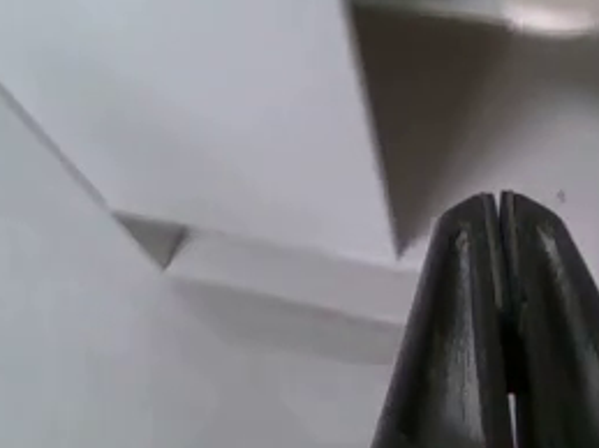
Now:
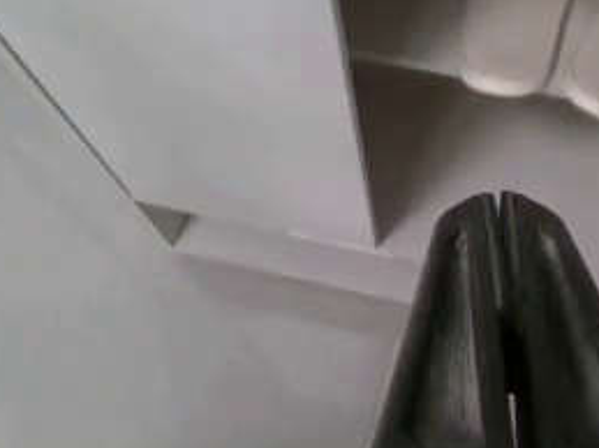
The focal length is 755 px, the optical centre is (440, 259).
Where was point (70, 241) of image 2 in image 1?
[48, 267]
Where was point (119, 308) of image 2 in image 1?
[100, 342]
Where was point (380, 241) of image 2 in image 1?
[401, 250]
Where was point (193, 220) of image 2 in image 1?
[187, 238]
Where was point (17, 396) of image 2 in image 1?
out of view
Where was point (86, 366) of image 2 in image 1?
[60, 410]
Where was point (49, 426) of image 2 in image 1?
out of view
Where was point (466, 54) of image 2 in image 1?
out of view
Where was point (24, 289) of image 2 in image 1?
out of view
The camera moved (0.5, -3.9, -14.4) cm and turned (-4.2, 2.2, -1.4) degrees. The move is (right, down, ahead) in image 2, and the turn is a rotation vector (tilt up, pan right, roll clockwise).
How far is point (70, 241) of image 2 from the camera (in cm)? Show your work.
Match in image 1: (48, 267)
Lens distortion: small
Without the rotation = (48, 267) rotated by (4.2, -2.2, 1.4) degrees = (10, 201)
Shift in x = 10 - 70 = -60 px
Pixels from centre = 10 - 440 = -430 px
Depth = (focal length × move right - pixels from centre × move ahead) / shift = (755 × 0.5 - (-430) × (-14.4)) / (-60) = (377.5 - 6192) / (-60) = -5814.5 / (-60) = 96.9 cm
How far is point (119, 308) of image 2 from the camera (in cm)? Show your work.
Match in image 1: (100, 342)
Lens distortion: small
Without the rotation = (100, 342) rotated by (4.2, -2.2, 1.4) degrees = (65, 279)
Shift in x = 65 - 119 = -54 px
Pixels from centre = 65 - 440 = -375 px
Depth = (focal length × move right - pixels from centre × move ahead) / shift = (755 × 0.5 - (-375) × (-14.4)) / (-54) = (377.5 - 5400) / (-54) = -5022.5 / (-54) = 93.0 cm
